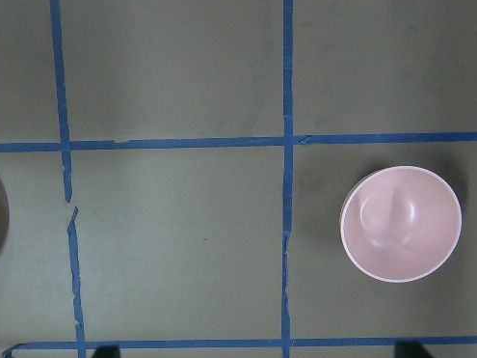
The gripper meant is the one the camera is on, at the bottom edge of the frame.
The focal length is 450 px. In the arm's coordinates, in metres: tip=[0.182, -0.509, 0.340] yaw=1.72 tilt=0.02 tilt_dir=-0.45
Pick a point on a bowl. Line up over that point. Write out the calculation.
Bowl: pixel (400, 220)
Going straight down, the gripper lands at: (238, 207)
Gap right in the image ≈ 0.180 m
Gap up in the image ≈ -0.017 m
Image right, in the arm's axes = (cos(yaw), sin(yaw)) = (cos(1.72), sin(1.72)) = (-0.149, 0.989)
Image up, in the arm's axes = (-sin(yaw), cos(yaw)) = (-0.989, -0.149)
Move = gap right × image right + gap up × image up = 0.180 × (-0.149, 0.989) + (-0.017) × (-0.989, -0.149) = (-0.010, 0.181) m
Goal = tip + move = (0.182, -0.509) + (-0.010, 0.181) = (0.172, -0.328) m
Length of the move = √((-0.010)² + 0.181²) = 0.181 m
Lined up before the move (within 0.02 m)? 0.181 ≥ 0.02, so no
